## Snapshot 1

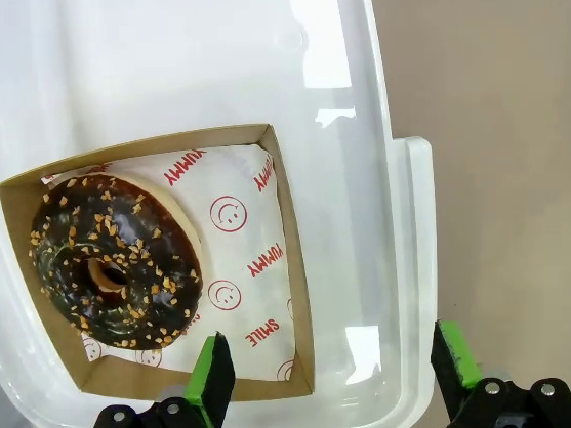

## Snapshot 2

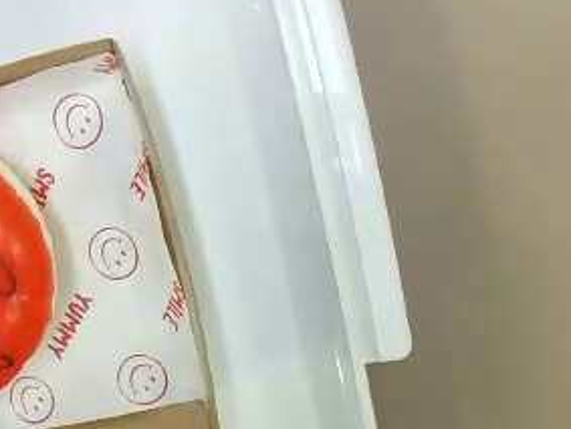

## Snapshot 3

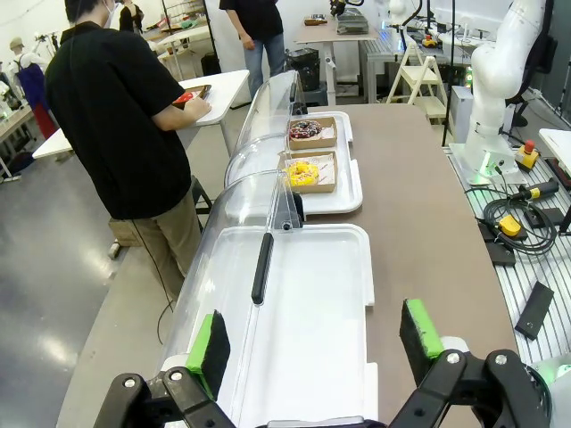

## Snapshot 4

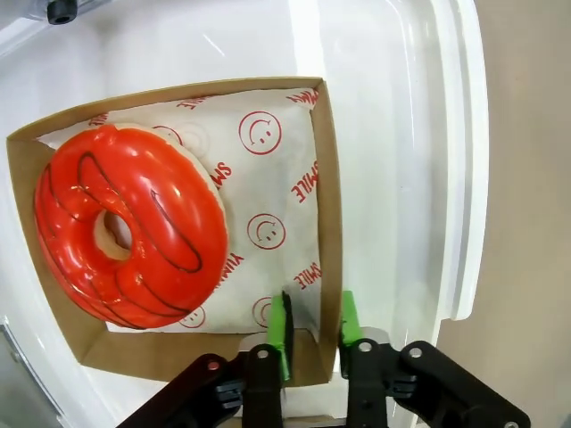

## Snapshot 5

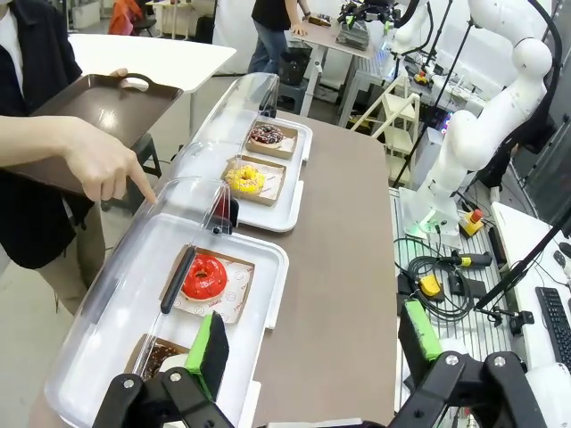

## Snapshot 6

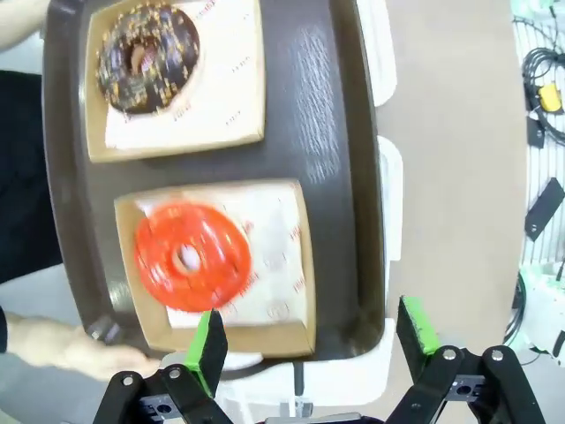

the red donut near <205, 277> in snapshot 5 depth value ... 574 millimetres
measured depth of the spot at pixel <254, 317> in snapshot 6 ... 263 millimetres
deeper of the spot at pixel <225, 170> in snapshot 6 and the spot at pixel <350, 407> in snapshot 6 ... the spot at pixel <350, 407> in snapshot 6
